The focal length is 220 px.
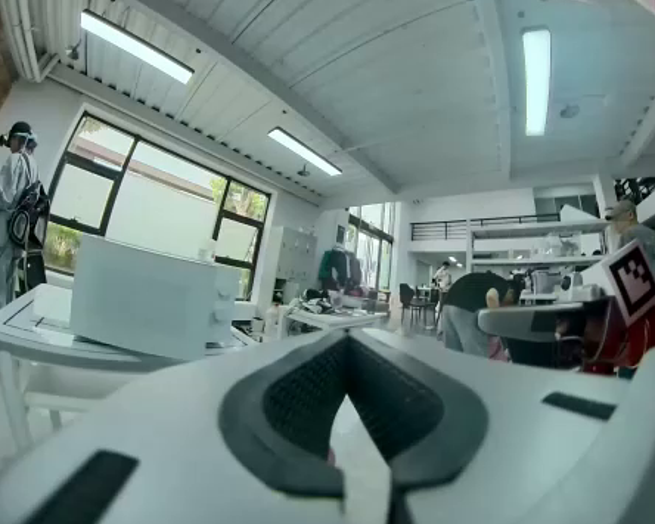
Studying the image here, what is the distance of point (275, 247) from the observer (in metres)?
3.824

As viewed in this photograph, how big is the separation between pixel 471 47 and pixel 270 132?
2.107m

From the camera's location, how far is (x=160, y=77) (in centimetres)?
167.9

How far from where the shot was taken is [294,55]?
143.4 centimetres

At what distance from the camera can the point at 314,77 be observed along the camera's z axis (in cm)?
166.9

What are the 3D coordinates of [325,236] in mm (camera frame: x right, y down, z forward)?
(-56, -587, 5208)

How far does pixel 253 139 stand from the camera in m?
2.921

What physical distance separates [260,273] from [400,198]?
2948mm

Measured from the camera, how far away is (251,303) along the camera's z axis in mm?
3843

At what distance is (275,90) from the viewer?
1722 millimetres

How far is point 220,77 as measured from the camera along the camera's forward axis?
5.704ft

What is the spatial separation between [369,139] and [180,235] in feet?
10.392

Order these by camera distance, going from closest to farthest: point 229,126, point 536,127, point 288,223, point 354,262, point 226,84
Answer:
point 536,127, point 226,84, point 229,126, point 288,223, point 354,262

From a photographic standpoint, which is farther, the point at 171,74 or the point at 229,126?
the point at 229,126

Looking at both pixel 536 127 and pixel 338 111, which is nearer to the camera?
pixel 536 127

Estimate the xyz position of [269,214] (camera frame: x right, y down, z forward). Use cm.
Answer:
(-115.4, -90.6, 423.0)

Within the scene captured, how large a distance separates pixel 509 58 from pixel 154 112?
4.215 metres

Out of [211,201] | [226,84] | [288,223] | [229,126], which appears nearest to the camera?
[226,84]

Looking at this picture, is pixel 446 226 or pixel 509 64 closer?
pixel 509 64

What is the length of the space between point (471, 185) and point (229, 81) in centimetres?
368.3

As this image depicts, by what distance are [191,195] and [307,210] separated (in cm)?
238.0

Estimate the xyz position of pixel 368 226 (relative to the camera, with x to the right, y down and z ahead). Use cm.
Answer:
(100.7, -86.9, 538.7)

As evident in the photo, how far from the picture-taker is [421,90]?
63.93 inches
